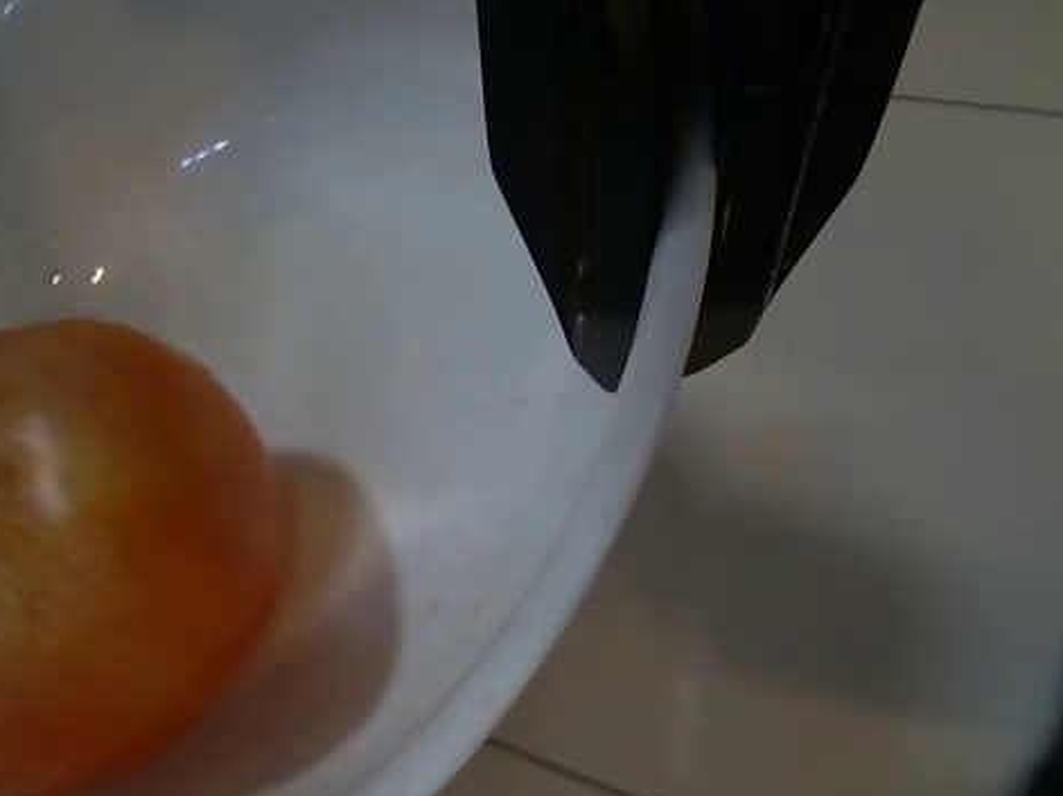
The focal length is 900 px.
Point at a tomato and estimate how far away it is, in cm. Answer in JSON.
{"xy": [46, 560], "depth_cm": 11.1}
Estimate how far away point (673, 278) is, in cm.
7.4
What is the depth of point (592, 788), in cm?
63.1
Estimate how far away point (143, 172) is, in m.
0.169
